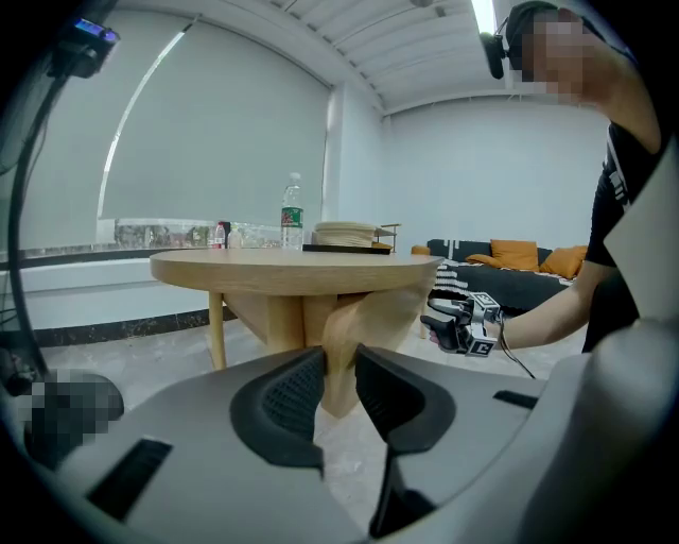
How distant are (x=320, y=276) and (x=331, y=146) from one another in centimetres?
204.9

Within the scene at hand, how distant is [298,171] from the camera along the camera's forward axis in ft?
4.664

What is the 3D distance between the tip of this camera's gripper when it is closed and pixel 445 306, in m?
0.353

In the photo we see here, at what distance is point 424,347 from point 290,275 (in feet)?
3.024

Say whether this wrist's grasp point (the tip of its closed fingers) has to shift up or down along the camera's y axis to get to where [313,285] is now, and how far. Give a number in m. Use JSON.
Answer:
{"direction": "up", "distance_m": 0.044}

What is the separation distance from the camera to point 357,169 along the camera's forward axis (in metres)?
1.746

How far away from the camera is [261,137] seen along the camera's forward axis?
42.26 inches

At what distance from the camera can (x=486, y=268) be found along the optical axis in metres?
1.152

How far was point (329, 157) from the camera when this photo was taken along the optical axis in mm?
1607

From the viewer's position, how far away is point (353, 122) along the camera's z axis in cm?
161.5

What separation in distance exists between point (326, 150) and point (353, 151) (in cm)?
32.9

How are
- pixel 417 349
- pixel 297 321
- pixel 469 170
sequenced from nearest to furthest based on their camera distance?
pixel 297 321
pixel 417 349
pixel 469 170

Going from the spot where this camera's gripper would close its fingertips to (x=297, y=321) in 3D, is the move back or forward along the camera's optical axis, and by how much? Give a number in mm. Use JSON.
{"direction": "forward", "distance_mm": 33}

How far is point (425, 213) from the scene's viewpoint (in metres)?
2.039

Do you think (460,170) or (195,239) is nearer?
(195,239)

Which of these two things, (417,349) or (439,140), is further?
(439,140)

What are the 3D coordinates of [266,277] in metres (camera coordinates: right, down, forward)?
(-0.036, 0.005, 0.077)

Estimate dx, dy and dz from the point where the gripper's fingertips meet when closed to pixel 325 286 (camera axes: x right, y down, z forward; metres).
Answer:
(-0.015, -0.044, -0.025)

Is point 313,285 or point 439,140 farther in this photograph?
point 439,140

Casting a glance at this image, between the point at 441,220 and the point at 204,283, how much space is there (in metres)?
2.459

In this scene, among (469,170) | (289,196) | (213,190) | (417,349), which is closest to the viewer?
(289,196)

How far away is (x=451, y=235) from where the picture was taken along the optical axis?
1856 mm

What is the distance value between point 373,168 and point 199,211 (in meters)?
2.151

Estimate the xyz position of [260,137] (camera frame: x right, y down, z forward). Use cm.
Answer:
(-65.8, -111.3, 106.5)

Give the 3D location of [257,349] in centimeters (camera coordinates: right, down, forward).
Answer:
(-40.0, 40.2, 70.0)

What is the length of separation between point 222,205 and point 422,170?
2517mm

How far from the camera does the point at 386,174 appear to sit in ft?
7.634
